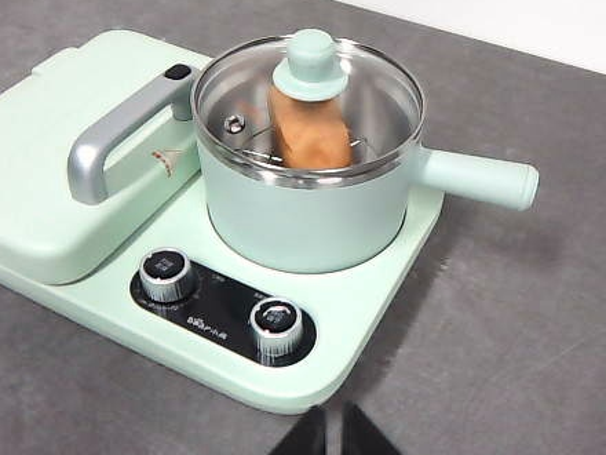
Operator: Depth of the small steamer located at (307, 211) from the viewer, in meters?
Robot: Its depth is about 0.388 meters.
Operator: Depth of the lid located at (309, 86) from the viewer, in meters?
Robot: Its depth is about 0.396 meters.
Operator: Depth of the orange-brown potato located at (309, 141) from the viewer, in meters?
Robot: Its depth is about 0.415 meters.
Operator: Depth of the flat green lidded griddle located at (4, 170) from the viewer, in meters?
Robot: Its depth is about 0.438 meters.
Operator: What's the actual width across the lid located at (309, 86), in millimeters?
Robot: I'd say 100 millimeters.
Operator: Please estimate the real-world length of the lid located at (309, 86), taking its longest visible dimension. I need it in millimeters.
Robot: It measures roughly 153 millimeters.
